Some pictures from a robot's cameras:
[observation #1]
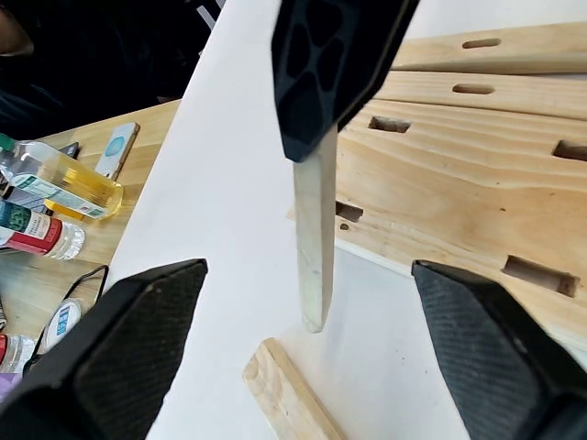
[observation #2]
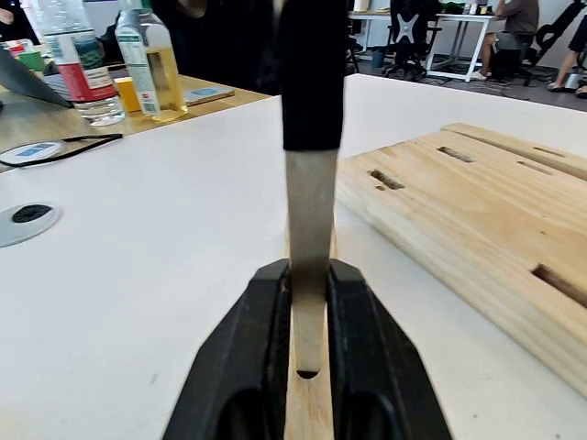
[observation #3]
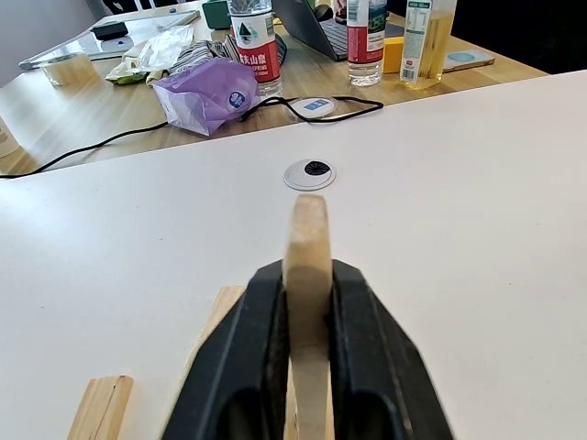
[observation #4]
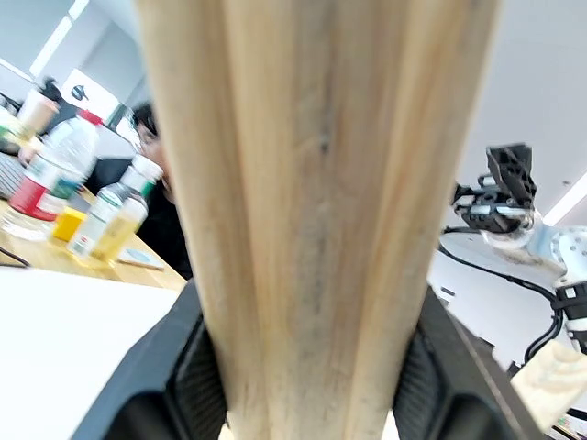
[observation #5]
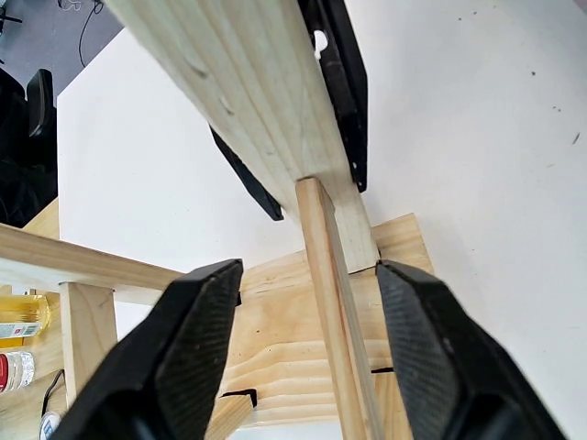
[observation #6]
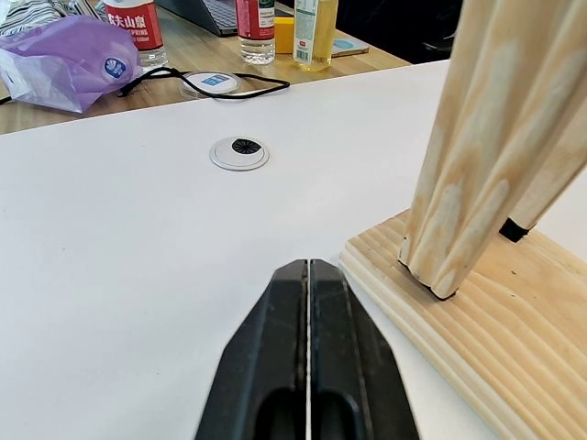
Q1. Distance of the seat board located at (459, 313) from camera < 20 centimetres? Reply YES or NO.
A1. YES.

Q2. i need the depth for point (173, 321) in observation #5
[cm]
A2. 6

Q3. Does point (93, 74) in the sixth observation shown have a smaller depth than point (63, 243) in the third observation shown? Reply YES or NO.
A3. NO.

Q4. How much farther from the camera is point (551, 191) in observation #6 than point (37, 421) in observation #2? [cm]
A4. 7

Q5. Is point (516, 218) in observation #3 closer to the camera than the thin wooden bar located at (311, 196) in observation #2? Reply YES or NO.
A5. NO.

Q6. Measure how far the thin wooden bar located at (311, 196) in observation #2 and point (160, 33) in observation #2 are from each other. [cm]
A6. 49

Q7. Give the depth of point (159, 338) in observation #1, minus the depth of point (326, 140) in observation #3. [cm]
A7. -30

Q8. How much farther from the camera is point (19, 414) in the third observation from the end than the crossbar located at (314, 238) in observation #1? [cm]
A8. 7

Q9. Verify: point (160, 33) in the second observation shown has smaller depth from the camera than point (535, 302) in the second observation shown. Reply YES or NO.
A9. NO.

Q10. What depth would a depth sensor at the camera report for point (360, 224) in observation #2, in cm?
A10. 20

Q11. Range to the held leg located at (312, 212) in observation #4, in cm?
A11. 5

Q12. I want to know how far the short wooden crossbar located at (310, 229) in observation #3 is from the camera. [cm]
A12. 8

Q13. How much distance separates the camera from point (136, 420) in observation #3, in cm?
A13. 17

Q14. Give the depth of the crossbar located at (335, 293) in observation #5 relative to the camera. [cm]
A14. 11

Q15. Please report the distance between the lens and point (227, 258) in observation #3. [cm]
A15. 25

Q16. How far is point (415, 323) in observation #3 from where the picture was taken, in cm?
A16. 19

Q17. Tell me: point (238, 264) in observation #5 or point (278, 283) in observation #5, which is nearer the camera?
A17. point (238, 264) in observation #5

